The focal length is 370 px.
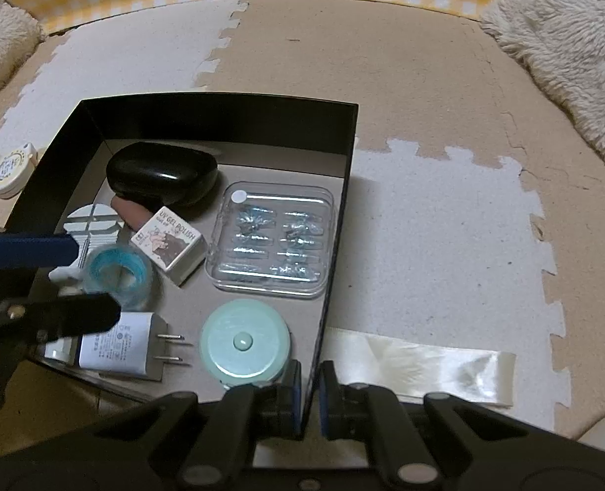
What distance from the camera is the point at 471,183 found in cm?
26.0

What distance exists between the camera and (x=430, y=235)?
0.24 m

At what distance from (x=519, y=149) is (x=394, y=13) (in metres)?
0.25

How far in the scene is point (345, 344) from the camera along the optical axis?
20.4 cm

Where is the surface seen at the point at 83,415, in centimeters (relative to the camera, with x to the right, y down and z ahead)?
(-13.8, 10.3, 18.2)

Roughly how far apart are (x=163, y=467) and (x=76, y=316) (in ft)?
0.29

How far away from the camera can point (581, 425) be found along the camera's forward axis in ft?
0.56

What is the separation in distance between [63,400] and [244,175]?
0.660 feet

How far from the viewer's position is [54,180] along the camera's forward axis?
21.3 centimetres

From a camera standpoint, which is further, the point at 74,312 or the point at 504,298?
the point at 504,298

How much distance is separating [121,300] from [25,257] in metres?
0.07

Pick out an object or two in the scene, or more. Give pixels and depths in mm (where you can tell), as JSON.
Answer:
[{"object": "black case", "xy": [161, 172], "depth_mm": 221}, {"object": "teal tape roll", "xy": [119, 274], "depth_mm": 215}, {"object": "mint round tin", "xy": [245, 342], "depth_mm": 191}, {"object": "small round yellow-white tin", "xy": [12, 167], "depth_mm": 268}, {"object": "black box", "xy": [216, 120], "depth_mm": 232}, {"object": "clear plastic strip", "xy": [423, 370]}]

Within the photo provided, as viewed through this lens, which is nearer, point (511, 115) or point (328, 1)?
point (511, 115)

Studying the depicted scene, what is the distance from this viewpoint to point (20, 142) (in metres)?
0.31

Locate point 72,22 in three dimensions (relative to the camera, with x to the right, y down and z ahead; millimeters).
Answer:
(-382, -383, 441)

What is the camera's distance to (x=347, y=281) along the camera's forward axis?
0.22 meters

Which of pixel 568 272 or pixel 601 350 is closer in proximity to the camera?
pixel 601 350

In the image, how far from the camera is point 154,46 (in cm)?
37.3
